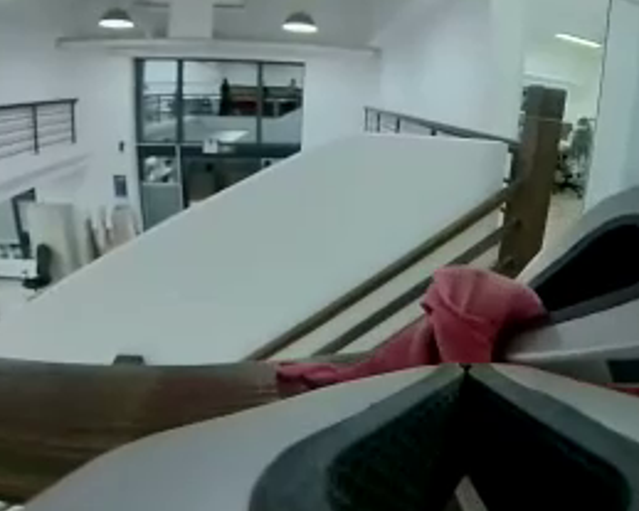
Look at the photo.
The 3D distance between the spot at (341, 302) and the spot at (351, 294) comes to 0.2 feet.
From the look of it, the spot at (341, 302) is 6.3 feet from the camera.
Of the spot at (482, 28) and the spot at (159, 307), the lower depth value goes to the spot at (159, 307).
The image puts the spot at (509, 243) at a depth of 6.0 feet.
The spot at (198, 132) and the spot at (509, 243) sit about 25.0 feet from each other.
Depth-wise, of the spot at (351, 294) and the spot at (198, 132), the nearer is the spot at (351, 294).
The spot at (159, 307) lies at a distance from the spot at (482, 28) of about 9.6 feet.
